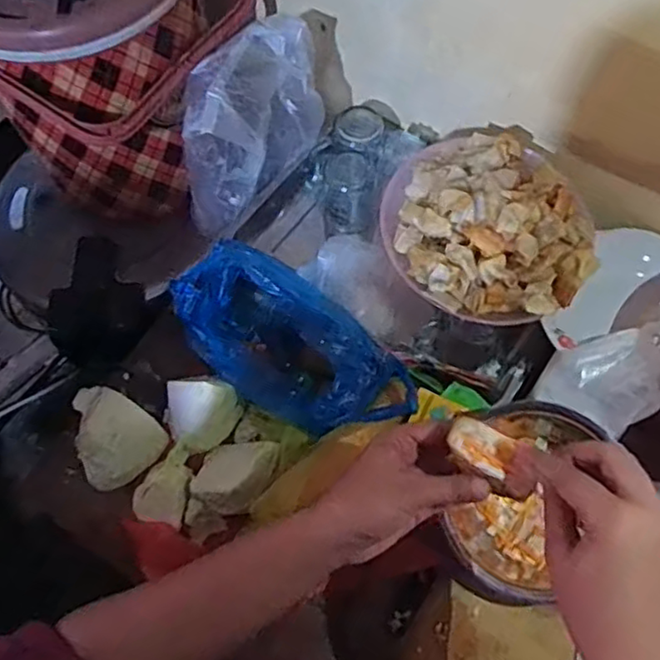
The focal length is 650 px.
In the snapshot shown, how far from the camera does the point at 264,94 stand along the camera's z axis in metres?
0.735

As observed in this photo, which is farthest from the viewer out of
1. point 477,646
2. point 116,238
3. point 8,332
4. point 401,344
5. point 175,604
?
point 8,332

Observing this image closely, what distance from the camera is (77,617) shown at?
45.1 cm

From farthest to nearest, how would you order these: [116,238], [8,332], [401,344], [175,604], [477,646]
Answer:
[8,332] → [116,238] → [401,344] → [477,646] → [175,604]

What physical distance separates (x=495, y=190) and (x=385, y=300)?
0.162m

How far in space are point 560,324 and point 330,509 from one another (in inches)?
13.91

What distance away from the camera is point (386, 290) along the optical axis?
699 mm

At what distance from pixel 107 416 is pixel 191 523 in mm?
138

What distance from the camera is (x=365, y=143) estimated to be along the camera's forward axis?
80.4 centimetres

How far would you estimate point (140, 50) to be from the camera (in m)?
0.682

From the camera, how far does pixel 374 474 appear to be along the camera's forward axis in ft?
1.456

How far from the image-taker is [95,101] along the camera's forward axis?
27.84 inches

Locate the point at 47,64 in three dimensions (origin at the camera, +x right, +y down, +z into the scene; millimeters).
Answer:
(-290, -273, 671)

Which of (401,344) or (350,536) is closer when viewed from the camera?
(350,536)

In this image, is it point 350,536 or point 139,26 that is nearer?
point 350,536

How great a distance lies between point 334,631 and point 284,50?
0.614 m

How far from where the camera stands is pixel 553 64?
0.645 metres

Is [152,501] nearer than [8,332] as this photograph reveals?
Yes

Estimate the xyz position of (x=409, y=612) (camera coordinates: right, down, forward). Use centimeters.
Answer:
(7.7, 27.6, 64.0)

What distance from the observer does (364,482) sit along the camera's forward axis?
1.456 ft

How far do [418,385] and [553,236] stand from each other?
0.198 meters

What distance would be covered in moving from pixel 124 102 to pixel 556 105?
0.464 meters

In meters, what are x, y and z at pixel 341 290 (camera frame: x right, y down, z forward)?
(0.013, -0.045, 0.729)
